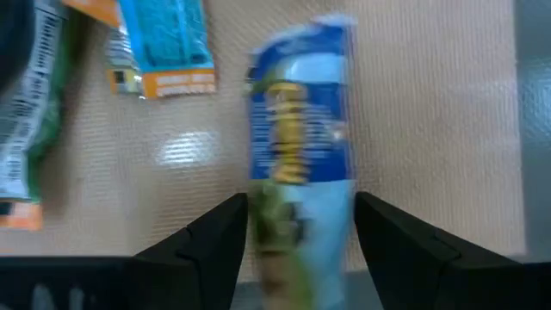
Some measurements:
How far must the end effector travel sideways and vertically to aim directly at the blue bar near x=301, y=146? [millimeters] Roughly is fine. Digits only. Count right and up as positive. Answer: -3, +29
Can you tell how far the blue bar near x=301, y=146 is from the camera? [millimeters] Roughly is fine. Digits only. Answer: 88
